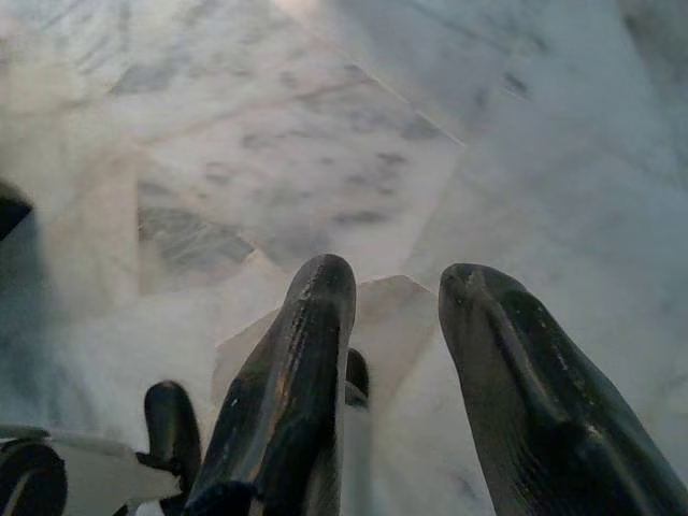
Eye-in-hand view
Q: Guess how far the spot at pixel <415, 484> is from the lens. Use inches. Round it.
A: ~24in
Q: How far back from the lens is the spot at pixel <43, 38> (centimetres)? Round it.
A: ~77cm
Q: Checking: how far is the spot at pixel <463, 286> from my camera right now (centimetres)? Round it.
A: ~9cm
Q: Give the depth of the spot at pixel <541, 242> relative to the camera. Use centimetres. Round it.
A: ~64cm
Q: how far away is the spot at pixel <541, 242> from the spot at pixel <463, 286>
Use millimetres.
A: ~613mm
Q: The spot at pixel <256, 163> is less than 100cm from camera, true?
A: Yes
